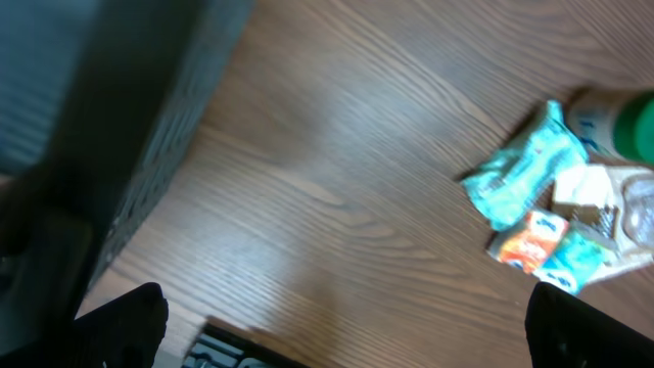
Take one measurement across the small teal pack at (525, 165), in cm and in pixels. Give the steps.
Actual size: about 6.0 cm
Edge pixels: (508, 144), (545, 188)
Size in the image = sqrt((545 - 508)^2 + (188 - 144)^2) = 57 px
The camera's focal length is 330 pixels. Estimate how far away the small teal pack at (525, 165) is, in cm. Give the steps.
Depth = focal length * actual size / size in the image = 330 * 6.0 / 57 = 34.7 cm
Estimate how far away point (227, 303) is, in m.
0.38
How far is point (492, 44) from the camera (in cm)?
33.3
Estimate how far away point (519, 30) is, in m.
0.33
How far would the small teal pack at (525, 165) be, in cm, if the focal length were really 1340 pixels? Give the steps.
Depth = focal length * actual size / size in the image = 1340 * 6.0 / 57 = 141.1 cm
